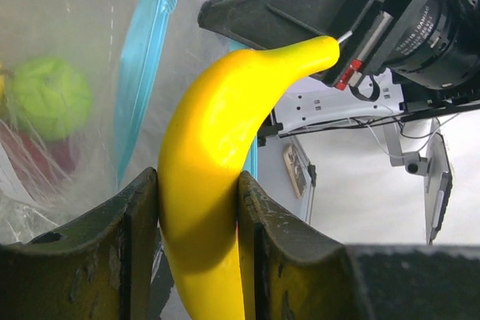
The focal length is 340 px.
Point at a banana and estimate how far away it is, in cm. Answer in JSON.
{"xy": [219, 139], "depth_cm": 12.2}
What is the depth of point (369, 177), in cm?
120.1
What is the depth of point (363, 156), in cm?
114.6
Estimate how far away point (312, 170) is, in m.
1.084
